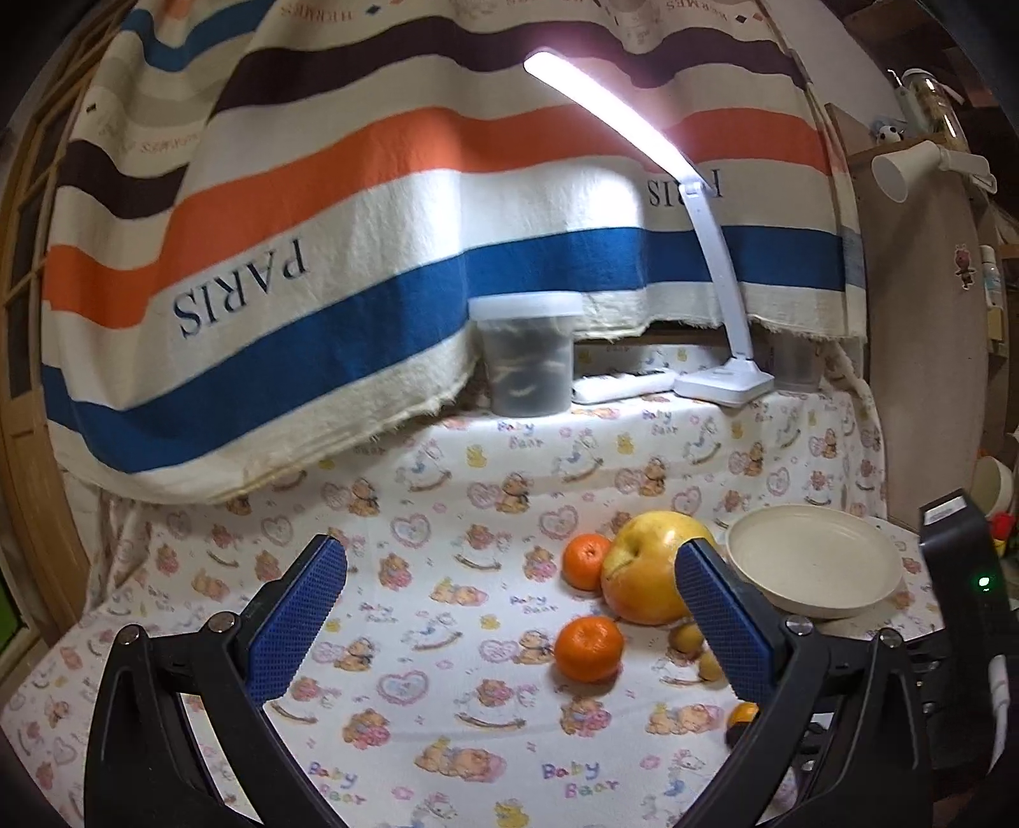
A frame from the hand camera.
How far is the pomelo seen at (650, 567) from the hanging striped towel seen at (287, 268)? No need to be exact. Use a full sentence. The pomelo seen at (650, 567) and the hanging striped towel seen at (287, 268) are 341 mm apart.
Please check if the lidded plastic tub seen at (525, 357)'s width goes beyond 50 mm. Answer yes or no. yes
Tell me the distance between the printed baby-bear cloth seen at (446, 510) and the lidded plastic tub seen at (525, 357). No need to be exact. Use a full sentence. The distance of the printed baby-bear cloth seen at (446, 510) from the lidded plastic tub seen at (525, 357) is about 148 mm.
Which one is closer to the lens, the plate seen at (816, 567) or the lit white desk lamp seen at (723, 376), in this image? Use a full sentence. In the depth comparison of the plate seen at (816, 567) and the lit white desk lamp seen at (723, 376), the closer one is the plate.
